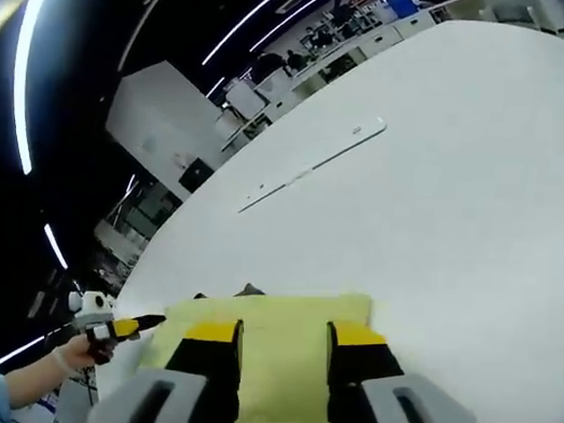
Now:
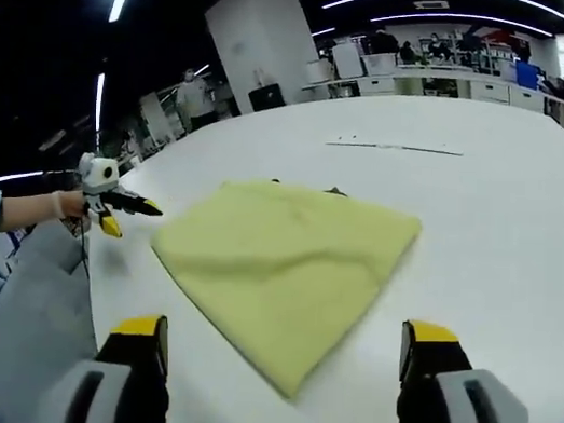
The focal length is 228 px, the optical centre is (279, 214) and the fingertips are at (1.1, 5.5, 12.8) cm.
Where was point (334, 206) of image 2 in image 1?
[257, 311]
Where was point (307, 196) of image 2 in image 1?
[229, 307]
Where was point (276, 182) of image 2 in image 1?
[201, 298]
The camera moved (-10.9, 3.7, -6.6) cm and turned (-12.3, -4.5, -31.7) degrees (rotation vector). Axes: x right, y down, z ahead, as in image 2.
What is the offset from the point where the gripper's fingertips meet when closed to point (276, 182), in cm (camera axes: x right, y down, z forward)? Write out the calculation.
Match in image 1: (201, 298)
Lens distortion: too large to triangulate
Depth by eye ≈ 37.4 cm
Right of the camera = (x − centre x) × depth ÷ focal length = (276 − 279) × 37.4 ÷ 228 = -0.5 cm
Down from the camera = (y − centre y) × depth ÷ focal length = (182 − 214) × 37.4 ÷ 228 = -5.2 cm
Offset = (right, down, depth) − fingertips = (-0.5, -5.2, 37.4) − (1.1, 5.5, 12.8) = (-1.6, -10.7, 24.6) cm
Would closing now pinch that exact spot? no
